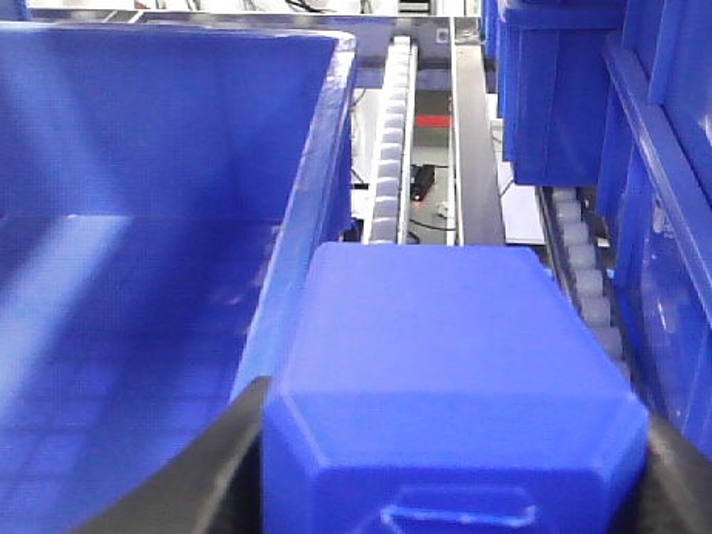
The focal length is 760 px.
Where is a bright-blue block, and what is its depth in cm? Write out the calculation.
Location: (452, 423)
Edge pixels: (264, 441), (644, 441)
Size in pixels = 644 - 264 = 380 px
Physical size: about 4.4 cm
Depth = focal length * physical size / size in pixels = 760 * 4.4 / 380 = 8.8 cm
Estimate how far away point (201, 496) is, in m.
0.081
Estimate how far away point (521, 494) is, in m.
0.079
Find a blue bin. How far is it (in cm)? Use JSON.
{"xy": [133, 242], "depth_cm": 64.0}
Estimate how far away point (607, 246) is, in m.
0.686
